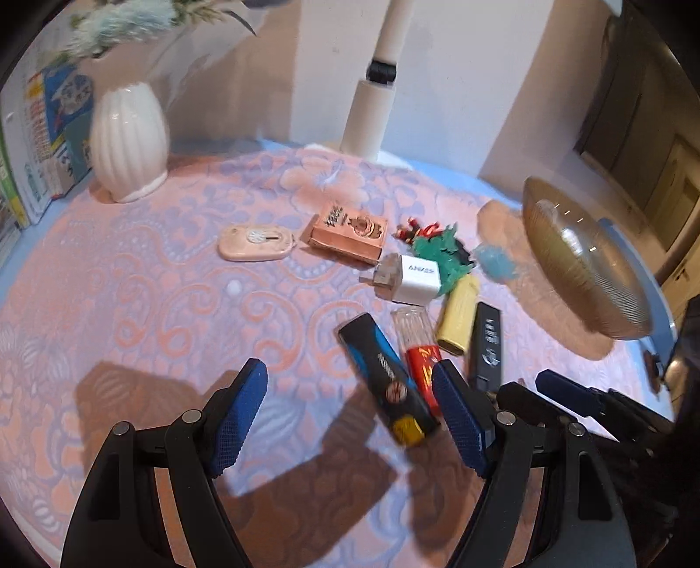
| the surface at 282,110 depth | 316 mm |
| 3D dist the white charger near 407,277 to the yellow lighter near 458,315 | 48 mm |
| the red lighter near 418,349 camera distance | 157 mm |
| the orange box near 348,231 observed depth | 197 mm |
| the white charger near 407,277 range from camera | 172 mm |
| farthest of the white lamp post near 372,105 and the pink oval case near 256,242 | the white lamp post |
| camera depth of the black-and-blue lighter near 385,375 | 139 mm |
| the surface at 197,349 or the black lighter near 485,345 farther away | the black lighter near 485,345 |
